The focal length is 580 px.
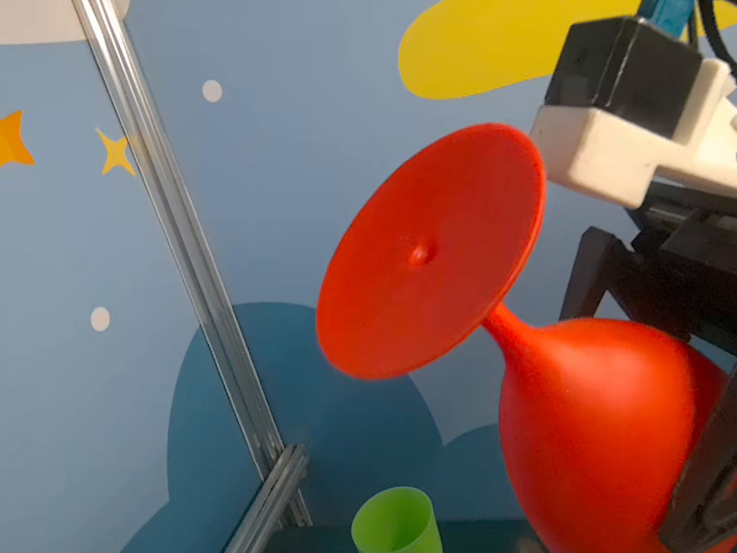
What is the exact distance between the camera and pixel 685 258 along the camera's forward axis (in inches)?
8.17

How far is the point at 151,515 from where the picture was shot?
0.681m

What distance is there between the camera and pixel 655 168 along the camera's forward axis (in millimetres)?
170

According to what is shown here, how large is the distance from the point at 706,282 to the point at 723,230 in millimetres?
22

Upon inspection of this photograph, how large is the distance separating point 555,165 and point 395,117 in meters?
0.497

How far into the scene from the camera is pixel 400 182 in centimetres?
18.8

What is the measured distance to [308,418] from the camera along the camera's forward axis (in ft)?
2.821

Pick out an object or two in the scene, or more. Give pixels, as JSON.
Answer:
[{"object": "red wine glass", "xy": [598, 446]}]

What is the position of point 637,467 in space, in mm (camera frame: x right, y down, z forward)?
(80, 53, 174)

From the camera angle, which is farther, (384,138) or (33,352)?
(384,138)

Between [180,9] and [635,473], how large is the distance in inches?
26.20

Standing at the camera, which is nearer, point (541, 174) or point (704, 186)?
point (541, 174)

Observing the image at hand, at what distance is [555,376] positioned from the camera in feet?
0.579

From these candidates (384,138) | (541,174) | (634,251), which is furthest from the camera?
(384,138)

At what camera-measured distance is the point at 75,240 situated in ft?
2.043

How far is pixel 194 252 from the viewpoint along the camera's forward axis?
0.767m

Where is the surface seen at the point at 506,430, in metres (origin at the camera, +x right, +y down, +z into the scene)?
(0.046, 0.047, 0.195)

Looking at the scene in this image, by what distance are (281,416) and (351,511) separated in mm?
178
